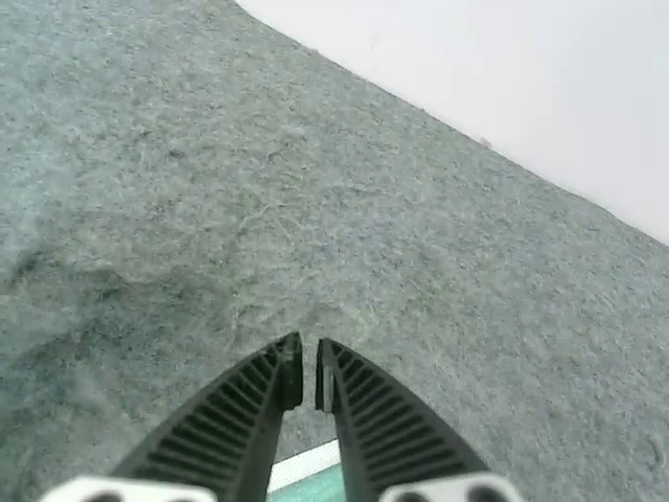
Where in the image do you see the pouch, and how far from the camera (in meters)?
[304,469], 0.222 meters

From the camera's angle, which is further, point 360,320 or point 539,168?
point 539,168

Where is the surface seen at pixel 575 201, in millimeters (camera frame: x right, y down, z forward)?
(212, -46, 434)

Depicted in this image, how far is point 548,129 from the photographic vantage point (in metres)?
0.428

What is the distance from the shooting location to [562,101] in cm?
41.0

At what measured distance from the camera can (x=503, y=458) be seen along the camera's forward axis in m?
0.258

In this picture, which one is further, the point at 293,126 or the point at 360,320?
the point at 293,126

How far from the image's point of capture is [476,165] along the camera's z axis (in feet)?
1.387

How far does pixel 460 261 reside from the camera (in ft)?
1.117

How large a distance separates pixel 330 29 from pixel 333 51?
20 millimetres

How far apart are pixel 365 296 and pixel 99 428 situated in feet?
0.514

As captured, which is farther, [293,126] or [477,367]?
[293,126]

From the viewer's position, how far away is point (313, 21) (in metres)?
0.468

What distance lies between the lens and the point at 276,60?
17.02 inches

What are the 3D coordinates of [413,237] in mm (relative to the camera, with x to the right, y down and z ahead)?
(50, -10, 341)

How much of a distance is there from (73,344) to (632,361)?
1.151 feet

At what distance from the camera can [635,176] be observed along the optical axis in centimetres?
41.7

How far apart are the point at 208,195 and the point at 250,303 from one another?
0.085 m
